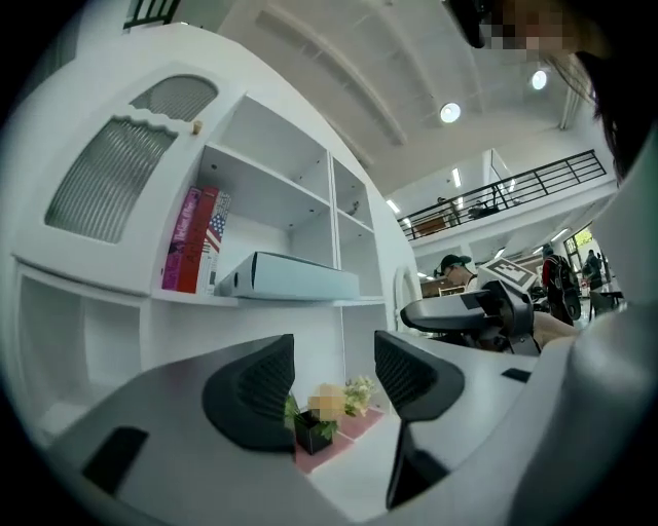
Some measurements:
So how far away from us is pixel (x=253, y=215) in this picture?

51.1cm

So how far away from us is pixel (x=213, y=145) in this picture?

24.9cm

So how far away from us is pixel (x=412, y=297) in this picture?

161.1cm

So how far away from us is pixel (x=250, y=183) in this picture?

37.3cm

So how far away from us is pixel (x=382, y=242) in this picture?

142.7cm

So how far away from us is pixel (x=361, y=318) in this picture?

68.5cm

